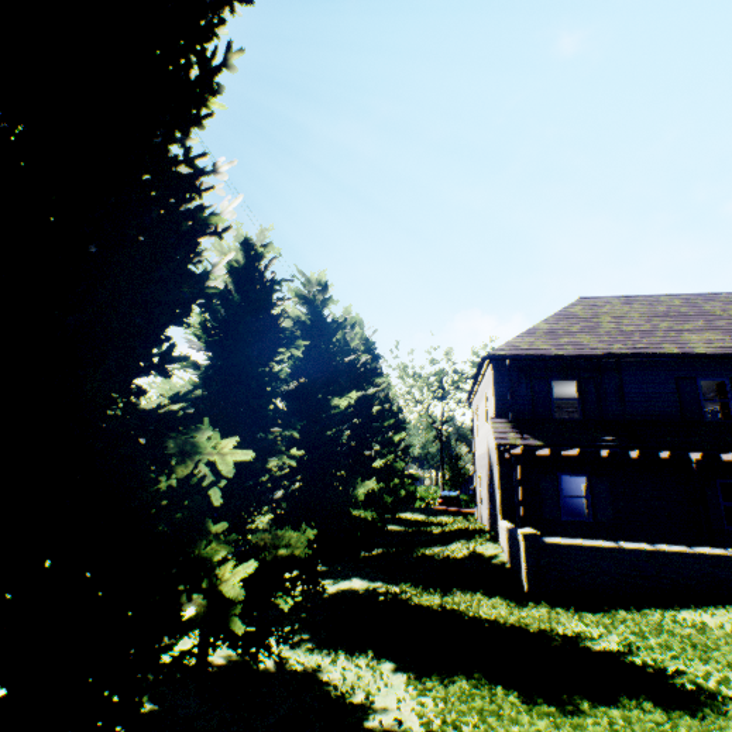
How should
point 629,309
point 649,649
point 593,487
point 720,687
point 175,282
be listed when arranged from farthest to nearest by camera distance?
point 629,309 → point 593,487 → point 649,649 → point 720,687 → point 175,282

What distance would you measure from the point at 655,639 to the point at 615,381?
1038cm

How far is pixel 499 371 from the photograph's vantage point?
59.9ft

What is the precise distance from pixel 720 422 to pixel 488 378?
310 inches

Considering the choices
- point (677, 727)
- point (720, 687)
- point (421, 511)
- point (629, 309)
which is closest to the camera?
point (677, 727)

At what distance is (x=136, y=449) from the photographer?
4.15 metres

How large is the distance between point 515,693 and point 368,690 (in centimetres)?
241

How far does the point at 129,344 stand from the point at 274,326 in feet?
18.0

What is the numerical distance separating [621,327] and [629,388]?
3.47 metres

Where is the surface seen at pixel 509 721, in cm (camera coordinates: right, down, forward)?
(189, 473, 652)

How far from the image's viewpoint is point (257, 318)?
985cm

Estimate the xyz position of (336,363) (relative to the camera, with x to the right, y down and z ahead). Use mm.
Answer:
(-1065, -146, 15242)

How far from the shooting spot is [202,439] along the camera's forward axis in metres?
5.01

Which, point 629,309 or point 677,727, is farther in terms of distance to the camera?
point 629,309

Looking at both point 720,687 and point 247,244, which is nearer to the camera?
point 720,687

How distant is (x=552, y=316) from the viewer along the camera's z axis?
70.4 ft

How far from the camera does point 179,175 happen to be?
180 inches

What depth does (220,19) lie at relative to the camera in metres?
5.07

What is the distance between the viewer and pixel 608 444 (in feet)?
52.4

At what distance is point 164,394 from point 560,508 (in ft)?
46.4

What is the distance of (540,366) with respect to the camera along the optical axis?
59.3 ft

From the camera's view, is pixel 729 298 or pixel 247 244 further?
pixel 729 298

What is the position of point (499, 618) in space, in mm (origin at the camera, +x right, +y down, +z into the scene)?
(2992, 5695, 10893)
